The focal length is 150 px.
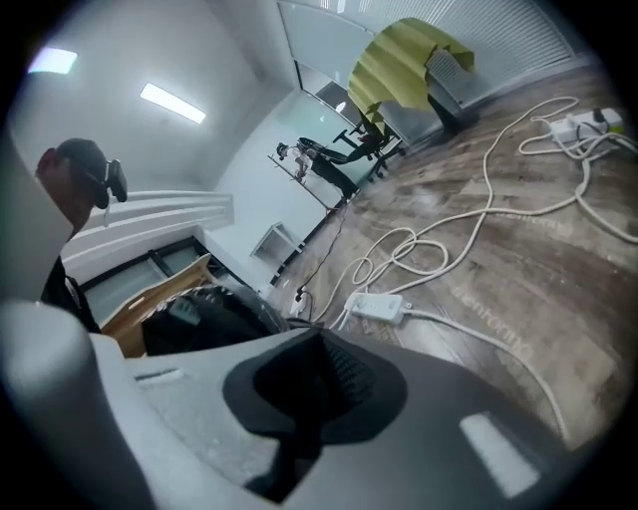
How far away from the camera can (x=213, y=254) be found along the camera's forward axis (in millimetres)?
2492

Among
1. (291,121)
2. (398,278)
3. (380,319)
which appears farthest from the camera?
(291,121)

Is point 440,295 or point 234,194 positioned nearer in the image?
point 440,295

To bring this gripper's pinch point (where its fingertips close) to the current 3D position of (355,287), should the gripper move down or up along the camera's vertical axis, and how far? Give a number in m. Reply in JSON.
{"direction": "down", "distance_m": 0.057}

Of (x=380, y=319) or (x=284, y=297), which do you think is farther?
(x=284, y=297)

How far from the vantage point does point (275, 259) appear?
3581 mm

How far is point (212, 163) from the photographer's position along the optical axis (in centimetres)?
283.2

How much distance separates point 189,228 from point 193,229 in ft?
0.485

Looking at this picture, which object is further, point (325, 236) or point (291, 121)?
point (291, 121)

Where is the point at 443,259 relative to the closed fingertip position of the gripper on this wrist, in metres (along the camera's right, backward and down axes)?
(0.277, -0.170, -0.044)

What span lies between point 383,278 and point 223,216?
3.870 metres

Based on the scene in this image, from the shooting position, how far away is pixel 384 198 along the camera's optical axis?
98.0 cm

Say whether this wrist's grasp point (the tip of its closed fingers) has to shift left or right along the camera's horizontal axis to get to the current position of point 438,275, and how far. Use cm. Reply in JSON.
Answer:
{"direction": "right", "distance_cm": 25.0}

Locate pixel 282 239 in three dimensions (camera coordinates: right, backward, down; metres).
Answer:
(-0.877, -3.429, -0.374)

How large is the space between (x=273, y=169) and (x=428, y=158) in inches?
115.24

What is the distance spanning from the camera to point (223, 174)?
2.924m

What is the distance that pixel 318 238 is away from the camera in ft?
7.384

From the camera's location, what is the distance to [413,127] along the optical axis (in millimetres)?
1422

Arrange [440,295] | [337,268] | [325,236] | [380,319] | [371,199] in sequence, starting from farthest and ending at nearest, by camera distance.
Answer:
[325,236]
[371,199]
[337,268]
[380,319]
[440,295]

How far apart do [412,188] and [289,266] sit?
247.9cm

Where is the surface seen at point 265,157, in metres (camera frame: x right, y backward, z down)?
(-1.161, -2.765, -2.084)

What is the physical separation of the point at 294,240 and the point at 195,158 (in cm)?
319.6

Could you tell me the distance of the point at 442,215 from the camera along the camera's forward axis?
1.213 ft

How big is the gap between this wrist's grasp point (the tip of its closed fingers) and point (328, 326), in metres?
0.400

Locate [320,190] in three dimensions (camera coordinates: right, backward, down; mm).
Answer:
(6, -2960, -1344)

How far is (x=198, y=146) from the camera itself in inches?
95.41

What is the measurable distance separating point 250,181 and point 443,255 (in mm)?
3617
